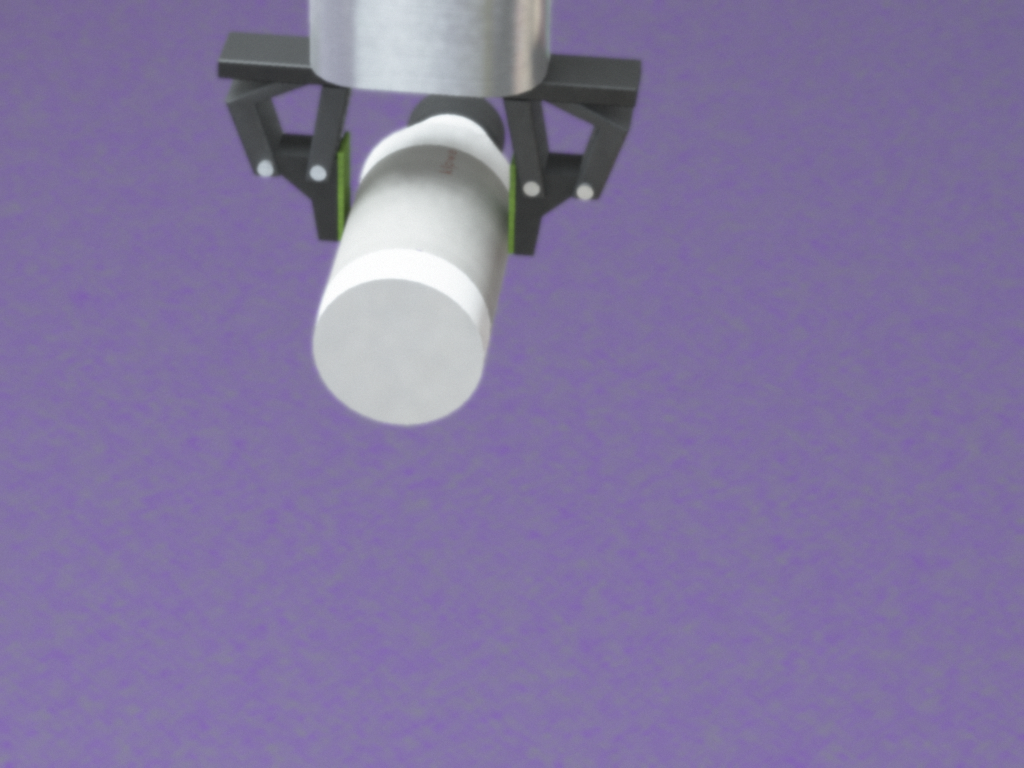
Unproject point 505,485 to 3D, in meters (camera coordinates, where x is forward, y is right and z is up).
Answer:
(2.751, -0.005, -0.079)

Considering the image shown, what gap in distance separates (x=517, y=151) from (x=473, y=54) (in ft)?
0.126

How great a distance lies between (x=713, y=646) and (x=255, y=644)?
1.094 feet

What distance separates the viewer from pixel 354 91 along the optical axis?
130.13 inches

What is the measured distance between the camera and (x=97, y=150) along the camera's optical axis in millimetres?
3210

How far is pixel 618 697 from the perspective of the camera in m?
2.524

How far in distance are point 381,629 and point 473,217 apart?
1624 mm

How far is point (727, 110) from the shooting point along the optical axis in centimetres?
327.2

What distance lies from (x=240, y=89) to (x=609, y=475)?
178.5 centimetres

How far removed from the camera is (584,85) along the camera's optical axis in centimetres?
97.2

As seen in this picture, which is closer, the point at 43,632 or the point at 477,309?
the point at 477,309

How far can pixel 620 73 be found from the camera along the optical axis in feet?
3.210

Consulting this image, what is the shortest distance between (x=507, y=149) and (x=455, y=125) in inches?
86.16

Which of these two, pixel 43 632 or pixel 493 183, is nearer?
pixel 493 183

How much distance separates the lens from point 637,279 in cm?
301.5

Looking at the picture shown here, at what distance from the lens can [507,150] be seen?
3208mm

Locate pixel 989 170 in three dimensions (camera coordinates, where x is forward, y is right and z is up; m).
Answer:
(3.174, 0.428, 0.191)

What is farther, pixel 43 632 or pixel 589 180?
pixel 43 632

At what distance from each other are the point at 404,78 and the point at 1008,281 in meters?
2.096

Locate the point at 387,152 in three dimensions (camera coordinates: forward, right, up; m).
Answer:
(1.017, -0.036, 0.066)

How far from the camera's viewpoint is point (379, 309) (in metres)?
0.954
